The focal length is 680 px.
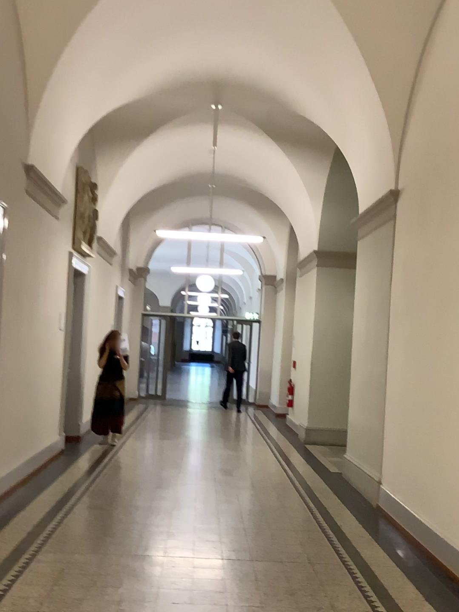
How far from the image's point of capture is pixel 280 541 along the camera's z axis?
491cm

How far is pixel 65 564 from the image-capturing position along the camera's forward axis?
4218 mm

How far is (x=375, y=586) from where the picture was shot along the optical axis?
4.10m

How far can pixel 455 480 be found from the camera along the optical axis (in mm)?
4563

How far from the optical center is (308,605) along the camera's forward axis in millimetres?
3760

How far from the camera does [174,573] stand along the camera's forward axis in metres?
4.15

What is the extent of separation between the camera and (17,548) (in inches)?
175

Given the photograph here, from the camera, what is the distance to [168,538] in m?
4.86
